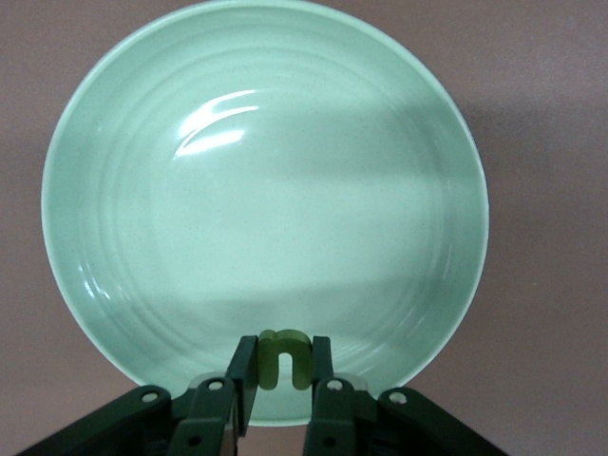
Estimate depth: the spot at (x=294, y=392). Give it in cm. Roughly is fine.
~20 cm
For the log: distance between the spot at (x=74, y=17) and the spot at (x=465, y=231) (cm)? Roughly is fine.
~20 cm
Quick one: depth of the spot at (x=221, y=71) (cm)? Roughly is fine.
~16 cm
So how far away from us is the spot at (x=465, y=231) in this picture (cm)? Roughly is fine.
~17 cm
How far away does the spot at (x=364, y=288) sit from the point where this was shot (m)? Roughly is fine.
~0.20 m
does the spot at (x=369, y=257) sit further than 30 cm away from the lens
no
